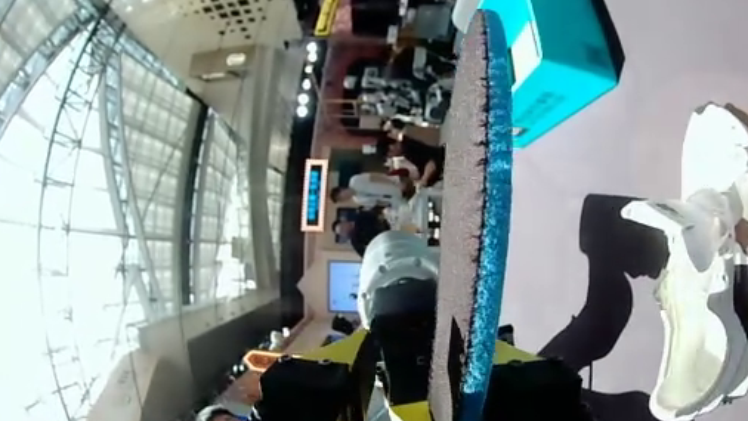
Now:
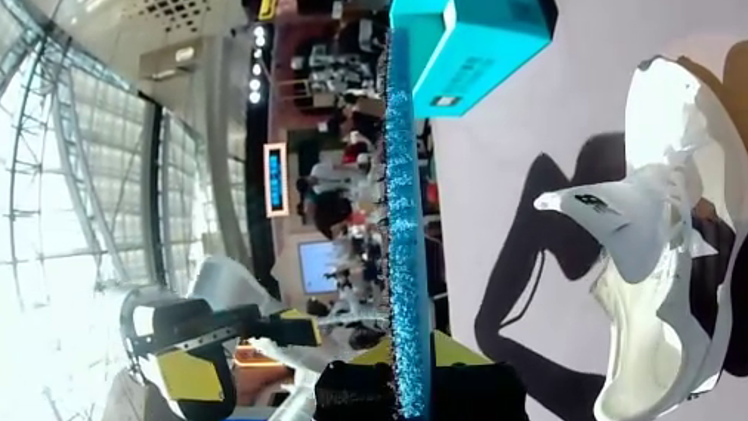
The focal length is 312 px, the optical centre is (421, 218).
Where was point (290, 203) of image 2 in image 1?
[326, 219]
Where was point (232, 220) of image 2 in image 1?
[265, 229]
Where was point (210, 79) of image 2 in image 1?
[259, 87]
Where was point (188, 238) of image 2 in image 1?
[218, 239]
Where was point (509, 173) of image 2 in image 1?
[568, 201]
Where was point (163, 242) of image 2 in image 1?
[192, 239]
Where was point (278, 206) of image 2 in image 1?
[314, 221]
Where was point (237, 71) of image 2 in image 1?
[286, 84]
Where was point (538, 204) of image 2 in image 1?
[625, 212]
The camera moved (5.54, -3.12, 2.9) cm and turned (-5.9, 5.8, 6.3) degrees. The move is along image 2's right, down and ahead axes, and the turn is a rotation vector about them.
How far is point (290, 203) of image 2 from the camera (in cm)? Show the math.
Same point in image 1: (326, 219)
Lens distortion: too large to triangulate
Estimated depth: about 591.2 cm
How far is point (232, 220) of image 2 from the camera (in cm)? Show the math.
Same point in image 1: (265, 229)
Lens distortion: too large to triangulate
Estimated depth: about 555.1 cm
